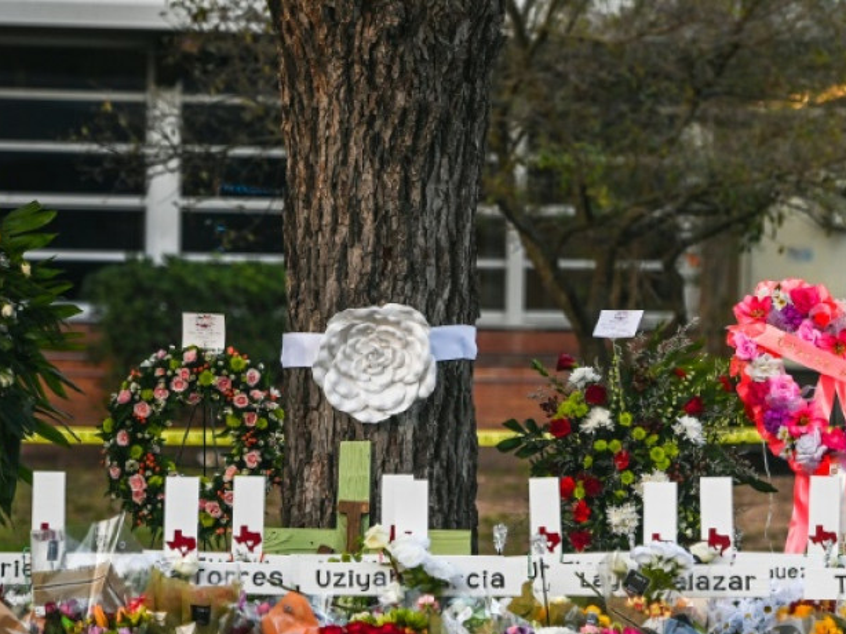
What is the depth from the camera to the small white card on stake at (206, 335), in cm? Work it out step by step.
Edge pixels: (181, 332), (225, 332)
True size parallel to the image plane ~ 15.3 cm
Apparent size = 225 - 181 = 44 px
Focal length ~ 3530 px
Depth = focal length * true size / apparent size = 3530 * 15.3 / 44 = 1227.5 cm
